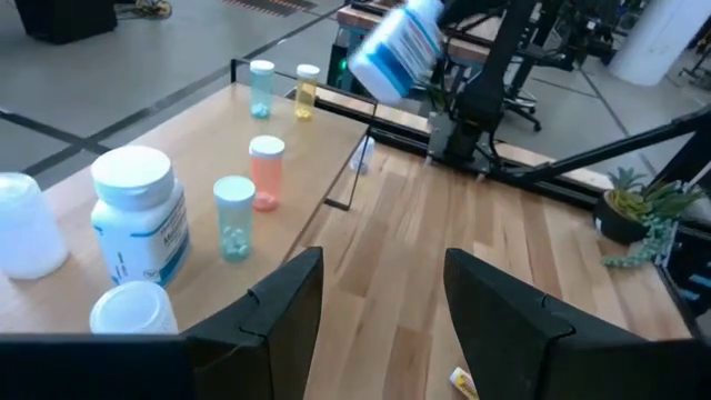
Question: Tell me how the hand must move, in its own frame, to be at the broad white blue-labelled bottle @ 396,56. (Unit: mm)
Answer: 22 mm right, 69 mm up and 241 mm forward

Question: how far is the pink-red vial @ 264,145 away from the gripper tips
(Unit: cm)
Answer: 20.1 cm

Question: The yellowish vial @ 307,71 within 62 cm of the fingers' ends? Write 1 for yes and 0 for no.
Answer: 1

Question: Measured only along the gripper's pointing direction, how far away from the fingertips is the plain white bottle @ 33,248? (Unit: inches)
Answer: 3.6 in

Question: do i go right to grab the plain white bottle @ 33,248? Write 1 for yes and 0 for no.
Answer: 0

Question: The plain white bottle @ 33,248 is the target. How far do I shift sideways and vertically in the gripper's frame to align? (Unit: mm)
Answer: 201 mm left and 41 mm down

